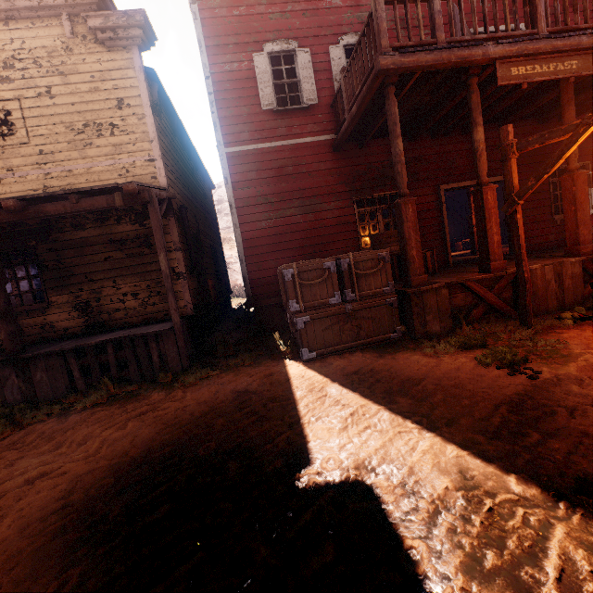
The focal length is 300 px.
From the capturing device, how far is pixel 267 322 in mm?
8242

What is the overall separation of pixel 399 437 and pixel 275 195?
6674 mm

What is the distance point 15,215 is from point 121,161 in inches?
112

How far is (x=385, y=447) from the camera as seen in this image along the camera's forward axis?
271 cm

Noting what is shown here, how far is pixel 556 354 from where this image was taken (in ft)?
13.0

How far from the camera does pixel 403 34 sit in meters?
7.98

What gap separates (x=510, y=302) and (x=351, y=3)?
8505 millimetres

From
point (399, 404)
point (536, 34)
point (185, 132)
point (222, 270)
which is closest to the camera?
point (399, 404)

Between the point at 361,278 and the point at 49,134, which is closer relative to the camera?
the point at 361,278

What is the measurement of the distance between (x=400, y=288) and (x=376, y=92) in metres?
3.87

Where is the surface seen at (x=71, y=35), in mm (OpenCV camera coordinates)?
(-5240, -6082, 6914)

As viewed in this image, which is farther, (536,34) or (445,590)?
(536,34)

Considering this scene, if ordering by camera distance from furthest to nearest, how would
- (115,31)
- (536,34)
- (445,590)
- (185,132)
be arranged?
(185,132), (115,31), (536,34), (445,590)

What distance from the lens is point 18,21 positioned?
269 inches

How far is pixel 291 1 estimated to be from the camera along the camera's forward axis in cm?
758

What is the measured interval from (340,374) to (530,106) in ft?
27.8

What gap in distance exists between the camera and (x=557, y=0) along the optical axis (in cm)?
518

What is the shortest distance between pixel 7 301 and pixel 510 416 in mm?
8118

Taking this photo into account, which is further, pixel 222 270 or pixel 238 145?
pixel 222 270

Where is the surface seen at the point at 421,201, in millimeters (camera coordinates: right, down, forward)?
(3523, -2685, 8383)

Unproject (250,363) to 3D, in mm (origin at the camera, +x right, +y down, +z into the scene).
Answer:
(-923, 1351, 5965)

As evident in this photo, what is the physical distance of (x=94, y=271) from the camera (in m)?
7.42

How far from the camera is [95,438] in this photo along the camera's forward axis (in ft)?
12.6
